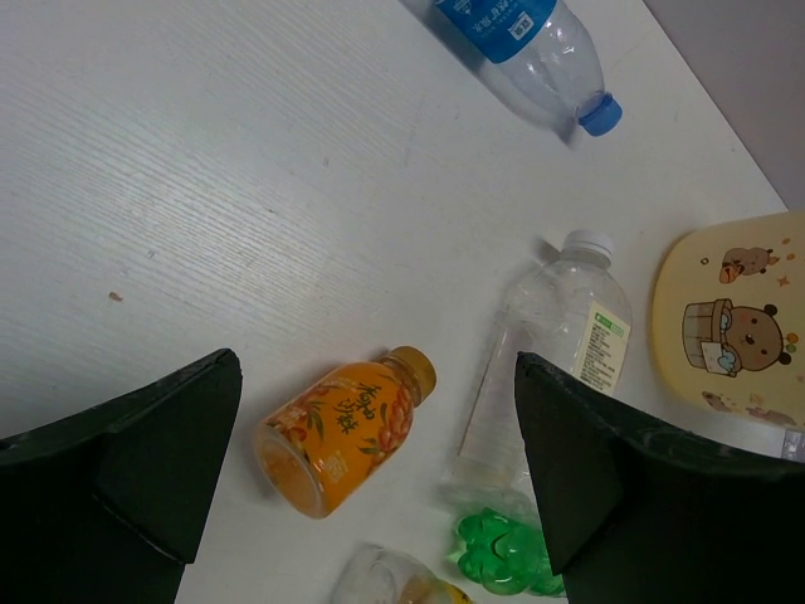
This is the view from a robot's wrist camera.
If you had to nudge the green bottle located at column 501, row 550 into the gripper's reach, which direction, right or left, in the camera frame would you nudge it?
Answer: Left.
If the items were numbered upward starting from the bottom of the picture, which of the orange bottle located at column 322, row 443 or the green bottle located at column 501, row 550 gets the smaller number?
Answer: The green bottle.
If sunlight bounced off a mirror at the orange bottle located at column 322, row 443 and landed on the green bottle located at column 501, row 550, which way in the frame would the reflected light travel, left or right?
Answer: Right.
